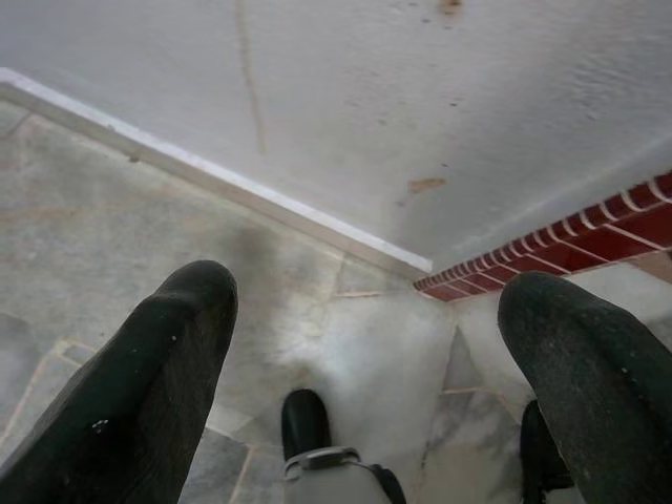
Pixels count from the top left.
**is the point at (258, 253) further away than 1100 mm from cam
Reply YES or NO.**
NO

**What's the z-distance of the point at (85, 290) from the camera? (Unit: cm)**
64.9 cm

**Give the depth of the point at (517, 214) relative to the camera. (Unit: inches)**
15.5 in

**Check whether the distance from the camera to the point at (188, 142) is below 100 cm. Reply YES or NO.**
YES

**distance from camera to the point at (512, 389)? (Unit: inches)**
27.9 in

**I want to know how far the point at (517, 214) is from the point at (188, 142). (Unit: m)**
0.428 m

